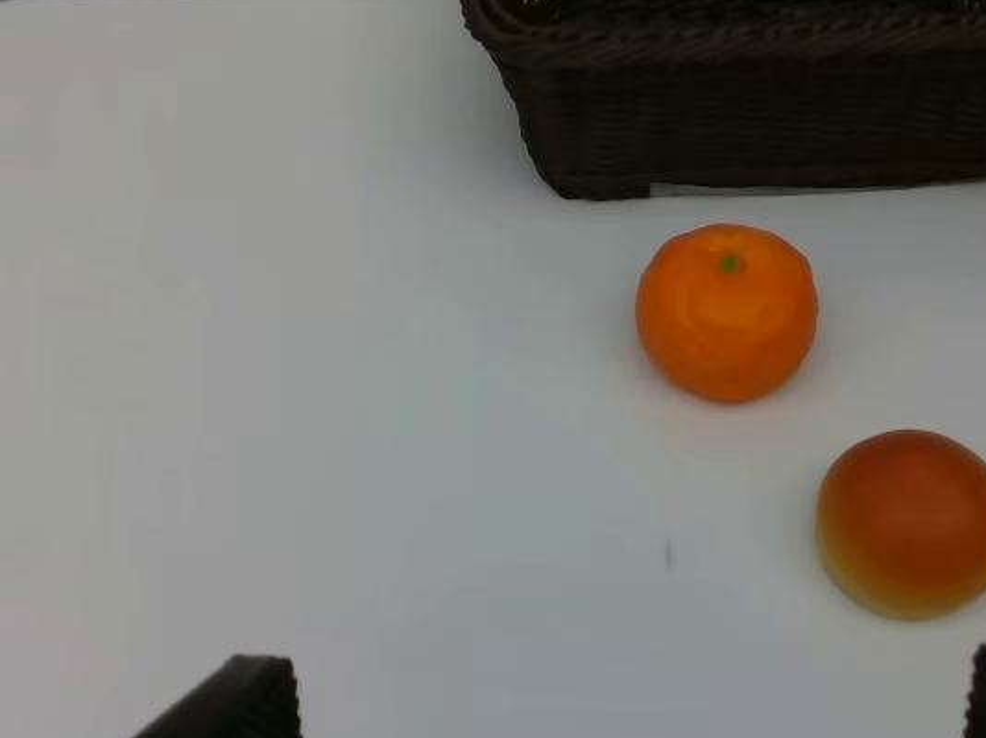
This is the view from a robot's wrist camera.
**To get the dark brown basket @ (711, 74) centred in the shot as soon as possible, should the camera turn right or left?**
Right

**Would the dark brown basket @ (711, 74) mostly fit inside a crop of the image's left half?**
No

